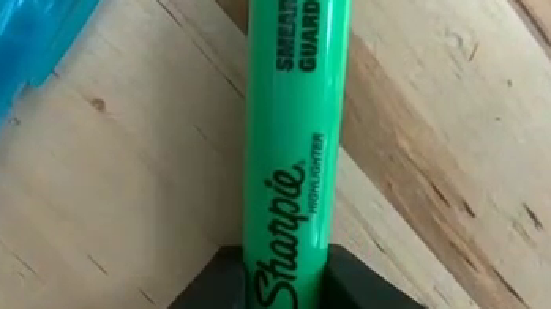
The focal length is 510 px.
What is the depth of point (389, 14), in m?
0.092
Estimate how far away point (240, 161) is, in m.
0.098
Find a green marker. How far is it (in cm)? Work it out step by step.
Location: (297, 133)
Opposite edges: (245, 177), (333, 181)
Size in the image = √((333 − 245)² + (181 − 177)²) = 88 px
True size ≈ 1.5 cm
Distance = focal length × true size / size in the image = 510 × 1.5 / 88 = 8.7 cm
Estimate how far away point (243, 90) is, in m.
0.095
